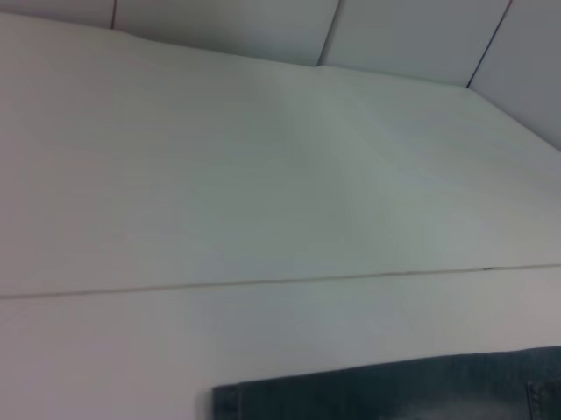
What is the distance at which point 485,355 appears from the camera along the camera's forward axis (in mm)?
459

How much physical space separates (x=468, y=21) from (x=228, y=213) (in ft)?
2.739

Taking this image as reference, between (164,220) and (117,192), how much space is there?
5.6 cm

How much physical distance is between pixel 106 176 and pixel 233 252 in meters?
0.151

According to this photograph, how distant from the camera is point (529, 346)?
494mm

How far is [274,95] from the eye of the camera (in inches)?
33.02

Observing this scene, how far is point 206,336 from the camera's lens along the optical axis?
1.280 feet

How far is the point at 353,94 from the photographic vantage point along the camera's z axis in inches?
37.62

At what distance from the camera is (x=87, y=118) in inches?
23.86

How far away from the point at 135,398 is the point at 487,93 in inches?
42.72

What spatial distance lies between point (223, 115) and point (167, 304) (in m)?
0.373

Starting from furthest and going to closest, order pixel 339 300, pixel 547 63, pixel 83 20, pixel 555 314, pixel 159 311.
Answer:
pixel 547 63
pixel 83 20
pixel 555 314
pixel 339 300
pixel 159 311

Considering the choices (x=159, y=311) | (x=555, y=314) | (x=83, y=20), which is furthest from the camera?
(x=83, y=20)

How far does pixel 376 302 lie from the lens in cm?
48.2

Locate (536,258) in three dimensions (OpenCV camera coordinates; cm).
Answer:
(31.1, 5.4, 64.1)

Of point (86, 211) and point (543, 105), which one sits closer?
point (86, 211)

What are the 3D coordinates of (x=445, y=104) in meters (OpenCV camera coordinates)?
(0.340, -0.217, 1.071)

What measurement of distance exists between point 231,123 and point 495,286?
376 millimetres

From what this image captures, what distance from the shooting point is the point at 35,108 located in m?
0.591

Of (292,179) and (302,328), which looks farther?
(292,179)

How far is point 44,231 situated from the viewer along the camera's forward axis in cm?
43.4

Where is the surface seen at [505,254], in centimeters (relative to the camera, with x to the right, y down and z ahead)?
(26.8, 4.8, 62.7)

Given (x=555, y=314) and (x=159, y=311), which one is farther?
(x=555, y=314)
